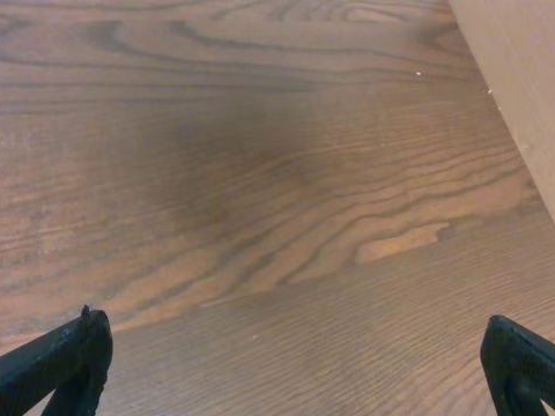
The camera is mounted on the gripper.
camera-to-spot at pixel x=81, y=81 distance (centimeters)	34.3
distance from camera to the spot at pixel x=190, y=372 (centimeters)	28.7
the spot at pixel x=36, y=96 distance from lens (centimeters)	32.8
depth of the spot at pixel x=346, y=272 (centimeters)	34.8
